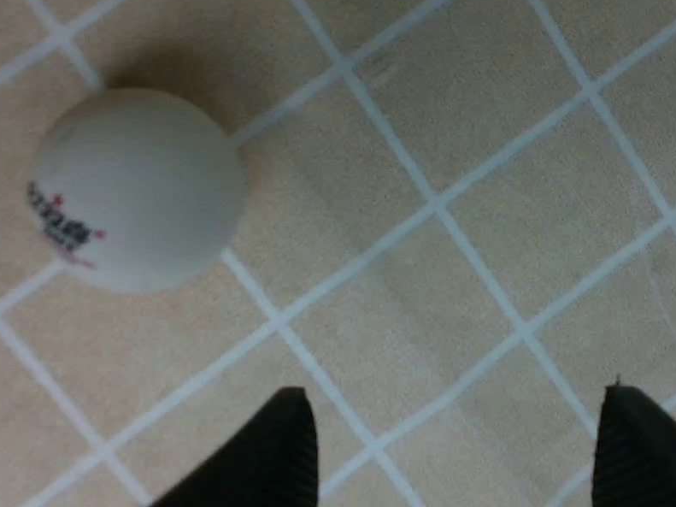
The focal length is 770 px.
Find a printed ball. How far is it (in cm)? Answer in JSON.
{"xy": [137, 188], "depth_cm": 13.6}
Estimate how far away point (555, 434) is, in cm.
19.2
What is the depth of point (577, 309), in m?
0.190
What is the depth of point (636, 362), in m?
0.194
